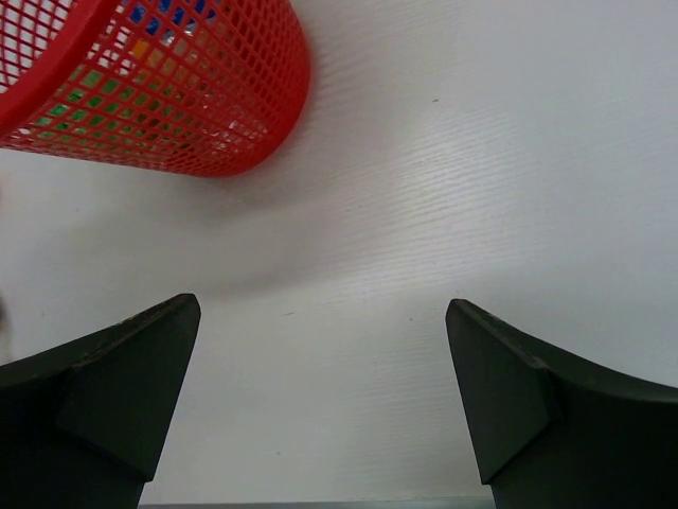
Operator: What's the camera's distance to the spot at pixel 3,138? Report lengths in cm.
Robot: 17.2 centimetres
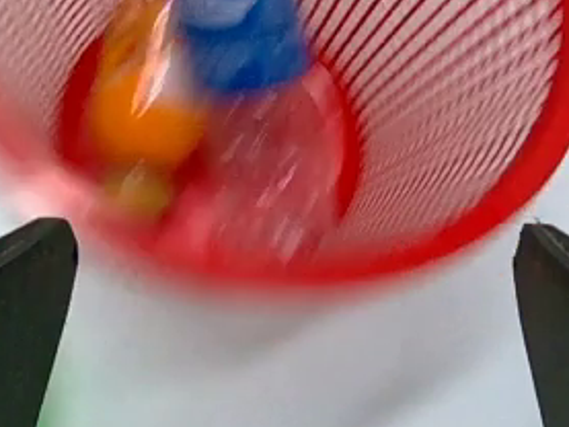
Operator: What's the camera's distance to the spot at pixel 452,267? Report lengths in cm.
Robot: 49.8 centimetres
